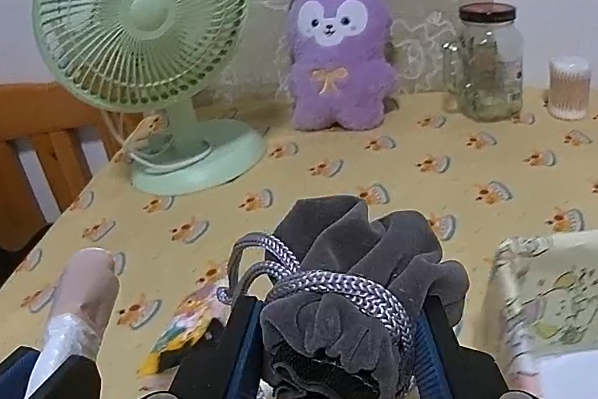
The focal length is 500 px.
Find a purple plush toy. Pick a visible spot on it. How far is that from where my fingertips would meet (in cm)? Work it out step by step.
Where the fingertips would meet: at (341, 322), depth ≈ 12.9 cm
Purple plush toy: at (342, 76), depth ≈ 59.0 cm
Forward = object depth − fingertip depth = 59.0 − 12.9 = 46.1 cm
Right of the fingertips ≈ 0.6 cm
Down from the fingertips ≈ -16.9 cm
Distance = √(forward² + right² + down²) = √(46.1² + 0.6² + (-16.9)²) = 49.1 cm
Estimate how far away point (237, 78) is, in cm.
71.9
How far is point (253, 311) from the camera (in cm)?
11.0
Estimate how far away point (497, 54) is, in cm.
55.6
